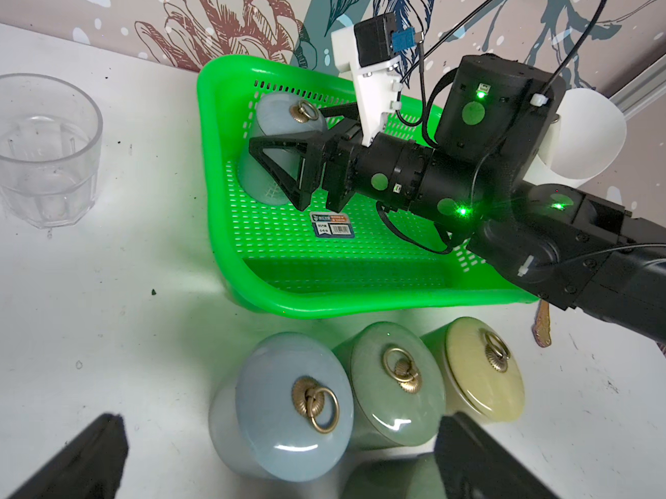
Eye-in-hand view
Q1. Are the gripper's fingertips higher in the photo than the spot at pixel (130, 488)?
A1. Yes.

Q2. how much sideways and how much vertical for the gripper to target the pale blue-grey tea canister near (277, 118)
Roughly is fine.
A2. Left by 1 cm and up by 3 cm.

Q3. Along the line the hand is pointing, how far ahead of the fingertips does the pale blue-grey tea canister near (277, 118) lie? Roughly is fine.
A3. 26 cm.

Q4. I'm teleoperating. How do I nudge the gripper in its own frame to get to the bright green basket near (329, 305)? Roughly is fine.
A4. Right by 3 cm, down by 7 cm and forward by 13 cm.

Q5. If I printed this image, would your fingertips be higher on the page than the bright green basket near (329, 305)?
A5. No.

